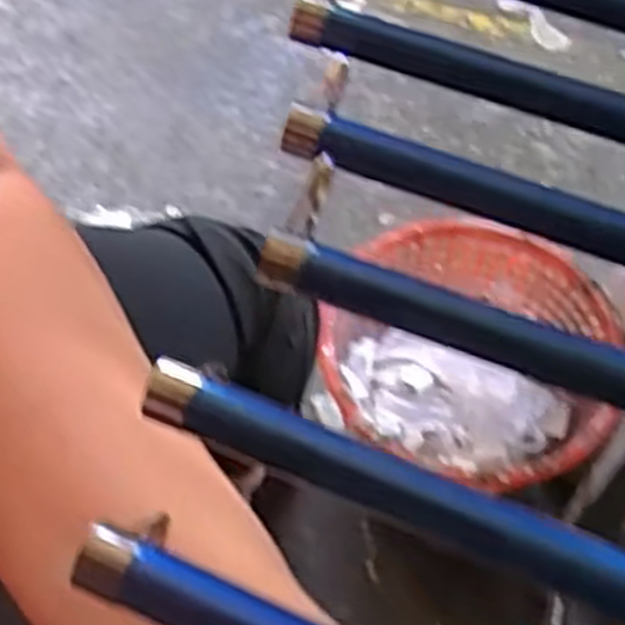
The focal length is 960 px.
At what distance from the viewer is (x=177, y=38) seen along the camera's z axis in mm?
1520

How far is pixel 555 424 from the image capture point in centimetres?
93.7

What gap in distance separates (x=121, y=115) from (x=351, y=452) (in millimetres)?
1279

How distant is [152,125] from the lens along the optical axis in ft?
4.620

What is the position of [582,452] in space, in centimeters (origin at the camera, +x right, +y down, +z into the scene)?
(23.9, 12.5, 84.9)

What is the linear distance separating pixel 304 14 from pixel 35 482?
0.162 m

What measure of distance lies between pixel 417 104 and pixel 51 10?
1.991 ft

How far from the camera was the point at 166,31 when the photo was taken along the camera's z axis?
1526 mm

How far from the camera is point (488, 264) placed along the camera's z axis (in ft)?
3.286

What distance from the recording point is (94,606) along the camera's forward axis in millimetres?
259

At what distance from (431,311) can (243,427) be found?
5.7 cm

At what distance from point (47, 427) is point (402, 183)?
0.124 meters

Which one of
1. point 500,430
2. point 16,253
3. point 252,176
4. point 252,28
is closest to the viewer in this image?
point 16,253

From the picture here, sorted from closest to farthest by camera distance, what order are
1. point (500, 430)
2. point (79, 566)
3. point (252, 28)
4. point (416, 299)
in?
point (79, 566), point (416, 299), point (500, 430), point (252, 28)

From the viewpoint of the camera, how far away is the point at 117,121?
141.0cm

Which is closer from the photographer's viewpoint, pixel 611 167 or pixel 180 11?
pixel 611 167

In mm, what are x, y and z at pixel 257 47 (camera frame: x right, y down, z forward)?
(-86, -415, 1495)

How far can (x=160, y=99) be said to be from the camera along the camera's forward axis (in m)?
1.444

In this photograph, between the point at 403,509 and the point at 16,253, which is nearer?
the point at 403,509

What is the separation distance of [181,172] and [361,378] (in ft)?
1.701

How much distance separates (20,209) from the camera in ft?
1.085

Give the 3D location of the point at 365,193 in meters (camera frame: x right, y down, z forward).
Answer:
(0.073, -0.164, 1.315)

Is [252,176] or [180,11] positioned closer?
[252,176]
